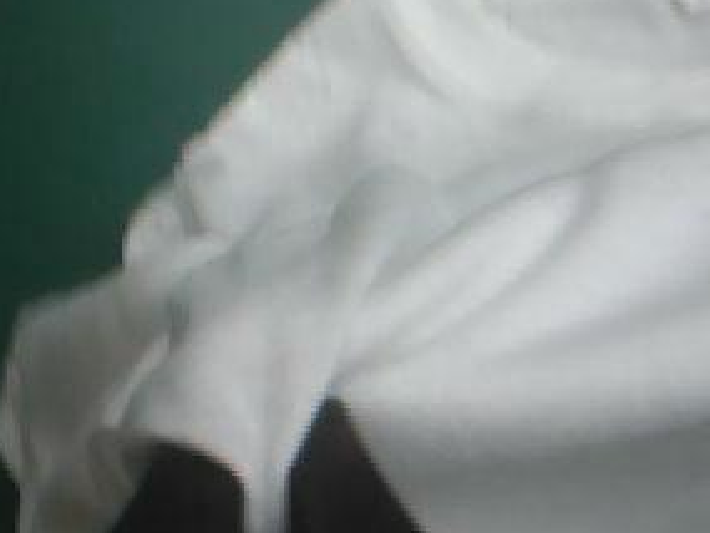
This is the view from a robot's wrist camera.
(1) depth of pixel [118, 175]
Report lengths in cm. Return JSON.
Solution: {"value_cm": 37.0}
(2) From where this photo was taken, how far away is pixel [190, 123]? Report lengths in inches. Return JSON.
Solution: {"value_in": 14.7}
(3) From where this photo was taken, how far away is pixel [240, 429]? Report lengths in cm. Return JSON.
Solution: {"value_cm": 10.9}
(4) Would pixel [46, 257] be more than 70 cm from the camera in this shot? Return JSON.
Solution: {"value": false}
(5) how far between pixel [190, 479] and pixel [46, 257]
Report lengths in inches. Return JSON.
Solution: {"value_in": 10.9}
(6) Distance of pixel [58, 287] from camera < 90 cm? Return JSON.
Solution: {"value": true}
